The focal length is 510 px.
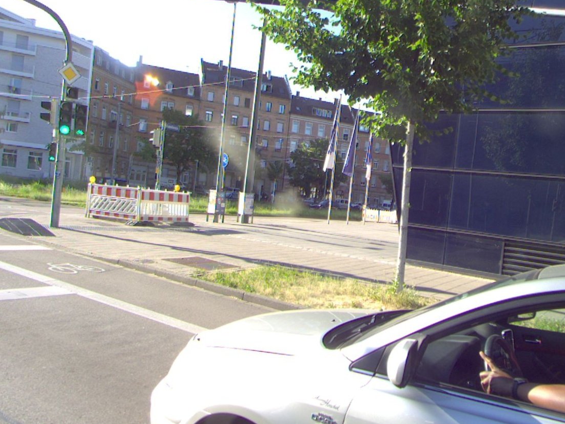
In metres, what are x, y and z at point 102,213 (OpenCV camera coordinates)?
(-5.57, 0.06, 16.81)

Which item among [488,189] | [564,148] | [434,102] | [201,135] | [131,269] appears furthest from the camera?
[201,135]

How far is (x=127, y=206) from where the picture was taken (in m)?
17.9

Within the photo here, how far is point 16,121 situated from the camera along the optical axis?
2710 inches

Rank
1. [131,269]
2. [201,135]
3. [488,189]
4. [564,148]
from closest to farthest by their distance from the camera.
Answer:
1. [131,269]
2. [564,148]
3. [488,189]
4. [201,135]

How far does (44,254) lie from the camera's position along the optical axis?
982cm

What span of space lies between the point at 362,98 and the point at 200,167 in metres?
68.0

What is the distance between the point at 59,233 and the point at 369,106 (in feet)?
27.6

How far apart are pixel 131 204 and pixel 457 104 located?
534 inches

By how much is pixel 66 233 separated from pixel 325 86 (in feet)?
27.1

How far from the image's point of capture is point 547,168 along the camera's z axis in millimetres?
10090

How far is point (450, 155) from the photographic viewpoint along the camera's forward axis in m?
11.4

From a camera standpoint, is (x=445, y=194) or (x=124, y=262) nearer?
(x=124, y=262)

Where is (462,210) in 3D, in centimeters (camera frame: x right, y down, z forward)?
(412, -4, 1116)

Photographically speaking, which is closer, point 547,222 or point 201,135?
point 547,222

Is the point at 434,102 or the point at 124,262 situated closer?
the point at 434,102

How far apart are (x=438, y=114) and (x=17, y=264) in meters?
7.05

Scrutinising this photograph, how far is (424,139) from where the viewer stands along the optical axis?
7.33 m

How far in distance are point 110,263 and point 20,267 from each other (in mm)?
1519

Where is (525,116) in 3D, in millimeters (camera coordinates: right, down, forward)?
(5239, -1991, 10368)

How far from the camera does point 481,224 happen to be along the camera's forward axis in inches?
428

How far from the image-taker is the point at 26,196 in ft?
90.7

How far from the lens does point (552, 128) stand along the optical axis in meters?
10.0
